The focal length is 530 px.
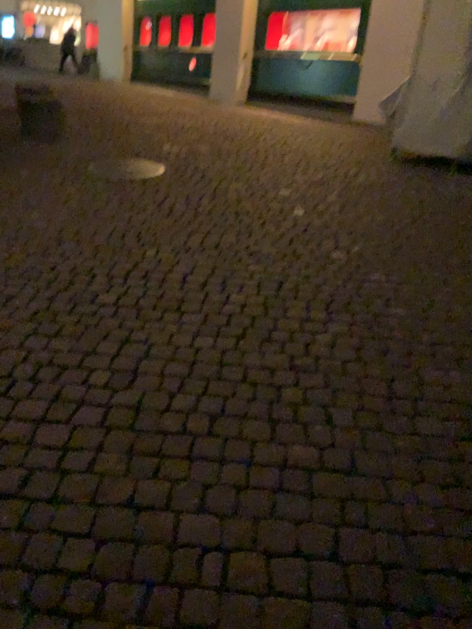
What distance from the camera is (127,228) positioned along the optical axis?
3.65m

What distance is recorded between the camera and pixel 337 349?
2338 mm

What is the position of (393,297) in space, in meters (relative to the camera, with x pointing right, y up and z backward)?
(0.85, 0.06, -2.83)

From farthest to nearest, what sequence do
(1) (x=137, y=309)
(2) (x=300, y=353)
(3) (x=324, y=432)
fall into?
(1) (x=137, y=309) → (2) (x=300, y=353) → (3) (x=324, y=432)

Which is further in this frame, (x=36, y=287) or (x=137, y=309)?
(x=36, y=287)

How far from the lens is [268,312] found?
103 inches

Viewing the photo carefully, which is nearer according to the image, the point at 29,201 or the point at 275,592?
the point at 275,592

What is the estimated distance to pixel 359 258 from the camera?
3.36m

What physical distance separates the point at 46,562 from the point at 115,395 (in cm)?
71

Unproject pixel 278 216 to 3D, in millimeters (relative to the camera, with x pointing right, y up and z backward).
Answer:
(319, 684, -3930)

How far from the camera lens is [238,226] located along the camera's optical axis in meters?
3.76

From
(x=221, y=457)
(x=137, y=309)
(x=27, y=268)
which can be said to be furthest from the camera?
(x=27, y=268)

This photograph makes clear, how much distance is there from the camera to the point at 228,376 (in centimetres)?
213

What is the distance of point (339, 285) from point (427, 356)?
0.78 m

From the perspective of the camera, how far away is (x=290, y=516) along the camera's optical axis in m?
1.53

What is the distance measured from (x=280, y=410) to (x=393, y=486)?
1.60ft

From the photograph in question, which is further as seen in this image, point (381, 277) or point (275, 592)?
point (381, 277)

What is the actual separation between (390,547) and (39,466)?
3.53 feet

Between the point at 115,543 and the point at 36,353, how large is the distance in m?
1.03

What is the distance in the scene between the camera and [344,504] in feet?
5.17

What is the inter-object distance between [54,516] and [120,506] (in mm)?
187

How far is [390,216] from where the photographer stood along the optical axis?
159 inches

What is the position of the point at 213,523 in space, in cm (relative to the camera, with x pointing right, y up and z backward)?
(-6, -61, -149)
